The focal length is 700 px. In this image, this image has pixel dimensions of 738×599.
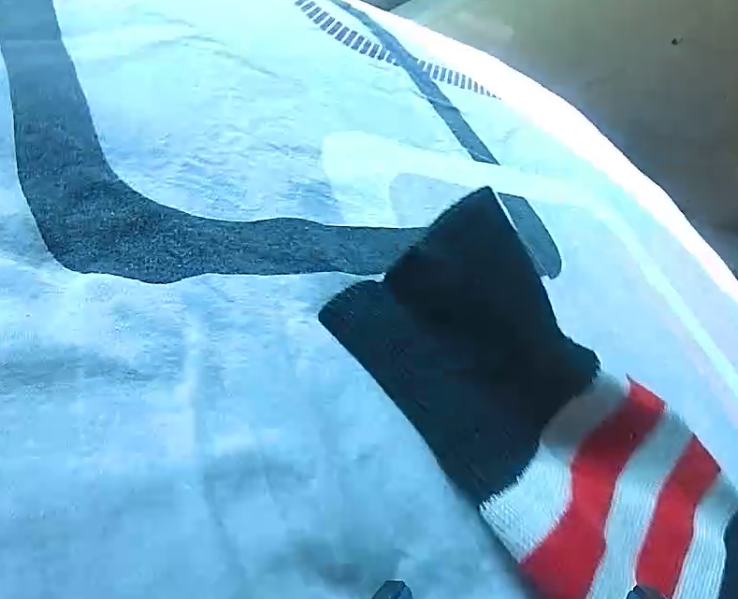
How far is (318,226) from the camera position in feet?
0.758

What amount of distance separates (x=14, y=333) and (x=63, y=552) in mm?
51

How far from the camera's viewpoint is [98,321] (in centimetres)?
15.3

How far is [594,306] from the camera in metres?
0.315

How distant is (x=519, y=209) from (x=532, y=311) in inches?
5.59

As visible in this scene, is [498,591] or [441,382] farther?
[441,382]

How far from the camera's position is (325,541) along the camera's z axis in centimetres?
14.2

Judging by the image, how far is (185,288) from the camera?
6.99 inches

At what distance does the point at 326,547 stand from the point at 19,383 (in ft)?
0.243

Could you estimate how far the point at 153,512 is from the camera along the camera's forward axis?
127mm

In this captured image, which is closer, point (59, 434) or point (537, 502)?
point (59, 434)

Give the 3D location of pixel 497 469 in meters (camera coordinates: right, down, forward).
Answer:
(0.035, 0.046, 0.185)

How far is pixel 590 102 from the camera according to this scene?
3.399 feet

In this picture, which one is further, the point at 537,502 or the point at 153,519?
the point at 537,502

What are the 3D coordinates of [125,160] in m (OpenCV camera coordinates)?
(-0.074, -0.043, 0.200)

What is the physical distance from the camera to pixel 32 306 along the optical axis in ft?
0.478

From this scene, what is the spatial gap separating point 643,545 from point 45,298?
0.183m

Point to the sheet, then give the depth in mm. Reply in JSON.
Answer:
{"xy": [3, 392], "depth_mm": 127}
